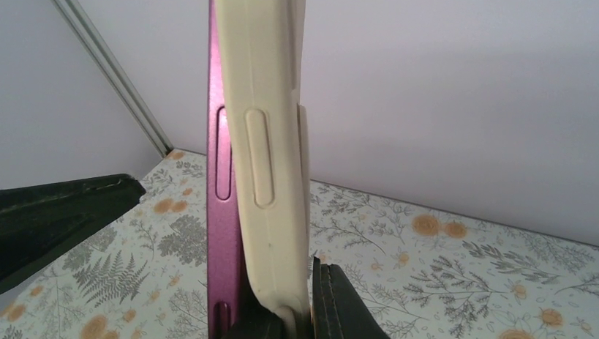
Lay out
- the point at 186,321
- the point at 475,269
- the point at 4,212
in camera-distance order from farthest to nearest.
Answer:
1. the point at 186,321
2. the point at 475,269
3. the point at 4,212

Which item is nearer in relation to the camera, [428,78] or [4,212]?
[4,212]

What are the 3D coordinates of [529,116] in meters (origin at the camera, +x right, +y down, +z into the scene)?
(0.242, -0.055, 0.329)

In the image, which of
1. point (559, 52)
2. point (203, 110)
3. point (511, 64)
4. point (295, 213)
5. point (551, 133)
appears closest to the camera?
point (295, 213)

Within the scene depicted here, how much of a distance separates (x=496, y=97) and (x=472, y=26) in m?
0.081

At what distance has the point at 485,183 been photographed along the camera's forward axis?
416 mm

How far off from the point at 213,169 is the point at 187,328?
0.460 meters

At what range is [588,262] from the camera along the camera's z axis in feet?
1.254

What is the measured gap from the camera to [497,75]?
316mm

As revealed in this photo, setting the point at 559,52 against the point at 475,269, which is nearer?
the point at 559,52

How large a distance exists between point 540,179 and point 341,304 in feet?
1.356

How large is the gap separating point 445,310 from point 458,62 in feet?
0.945

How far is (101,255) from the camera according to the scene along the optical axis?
0.575 meters

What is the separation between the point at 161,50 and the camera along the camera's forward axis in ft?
1.825

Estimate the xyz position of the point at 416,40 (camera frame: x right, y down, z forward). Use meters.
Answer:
(0.123, -0.135, 0.330)

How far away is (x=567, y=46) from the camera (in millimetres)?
272

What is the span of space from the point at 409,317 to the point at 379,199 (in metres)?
0.192

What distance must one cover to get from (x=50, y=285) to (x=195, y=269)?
28.2 centimetres

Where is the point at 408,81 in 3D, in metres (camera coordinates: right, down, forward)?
(0.127, -0.102, 0.367)

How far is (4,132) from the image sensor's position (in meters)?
0.539

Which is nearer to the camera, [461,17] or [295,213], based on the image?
[295,213]

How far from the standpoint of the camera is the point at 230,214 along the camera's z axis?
62 millimetres

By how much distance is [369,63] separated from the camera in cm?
37.5
